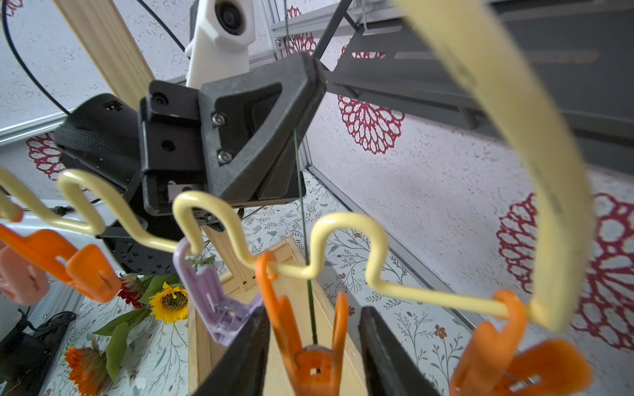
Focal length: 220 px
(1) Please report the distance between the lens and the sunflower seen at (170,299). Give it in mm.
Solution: Roughly 470 mm
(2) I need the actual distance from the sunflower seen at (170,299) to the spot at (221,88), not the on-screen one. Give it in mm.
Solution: Roughly 504 mm
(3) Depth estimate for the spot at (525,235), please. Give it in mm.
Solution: Roughly 272 mm
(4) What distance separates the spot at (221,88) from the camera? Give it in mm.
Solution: Roughly 125 mm
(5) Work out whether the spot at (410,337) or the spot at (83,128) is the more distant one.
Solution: The spot at (410,337)
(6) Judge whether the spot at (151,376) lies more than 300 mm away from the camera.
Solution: Yes
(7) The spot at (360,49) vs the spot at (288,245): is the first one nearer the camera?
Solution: Yes
